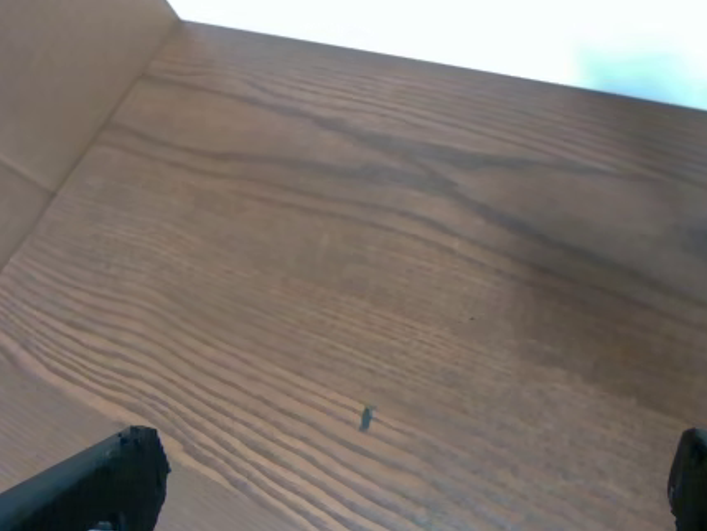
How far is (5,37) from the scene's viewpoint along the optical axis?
0.441m

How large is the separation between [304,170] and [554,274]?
0.696 ft

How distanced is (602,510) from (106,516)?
10.59 inches

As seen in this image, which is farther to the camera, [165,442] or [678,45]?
[165,442]

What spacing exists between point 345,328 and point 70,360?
0.721ft

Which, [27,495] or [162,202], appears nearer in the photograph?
[27,495]

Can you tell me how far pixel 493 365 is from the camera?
1.061 feet

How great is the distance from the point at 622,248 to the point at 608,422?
11.1 centimetres

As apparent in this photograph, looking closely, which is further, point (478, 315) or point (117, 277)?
point (117, 277)

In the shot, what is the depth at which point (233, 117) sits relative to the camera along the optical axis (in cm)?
48.4

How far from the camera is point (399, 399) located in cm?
33.4

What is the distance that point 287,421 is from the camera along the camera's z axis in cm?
35.2

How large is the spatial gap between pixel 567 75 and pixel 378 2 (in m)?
0.155

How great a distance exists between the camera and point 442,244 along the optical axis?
14.51 inches

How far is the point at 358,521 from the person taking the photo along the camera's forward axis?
1.022 feet

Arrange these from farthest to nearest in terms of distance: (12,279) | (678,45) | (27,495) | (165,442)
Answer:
(12,279) → (165,442) → (678,45) → (27,495)

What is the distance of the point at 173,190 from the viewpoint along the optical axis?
1.540ft

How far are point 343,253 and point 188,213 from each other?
0.476 ft

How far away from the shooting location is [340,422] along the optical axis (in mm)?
340

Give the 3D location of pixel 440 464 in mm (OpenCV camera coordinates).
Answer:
(52, 117, 310)

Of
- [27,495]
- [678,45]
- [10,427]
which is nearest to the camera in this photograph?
[27,495]

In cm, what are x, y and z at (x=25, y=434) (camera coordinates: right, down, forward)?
(-23.7, 12.3, 41.3)

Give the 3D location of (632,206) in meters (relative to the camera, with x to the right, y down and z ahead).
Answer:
(0.184, -0.039, 0.336)
